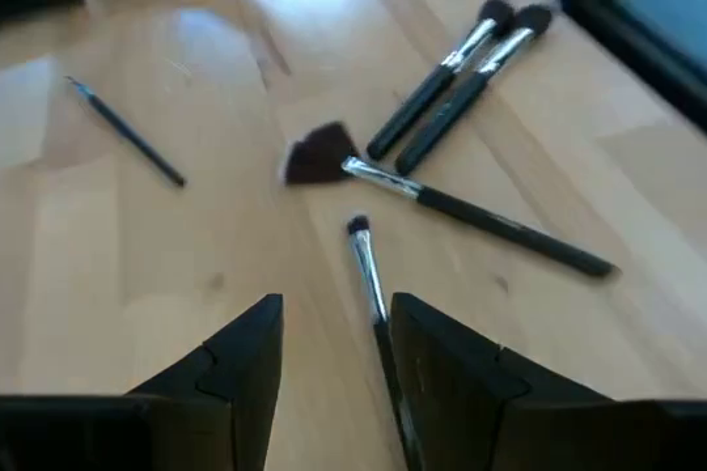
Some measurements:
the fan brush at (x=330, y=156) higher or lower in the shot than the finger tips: higher
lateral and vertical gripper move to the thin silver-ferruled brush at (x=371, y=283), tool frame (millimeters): right: 19, down: 25
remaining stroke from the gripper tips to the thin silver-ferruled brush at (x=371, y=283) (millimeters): 70
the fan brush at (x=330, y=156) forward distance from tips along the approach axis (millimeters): 131
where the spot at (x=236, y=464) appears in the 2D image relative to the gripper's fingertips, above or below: below
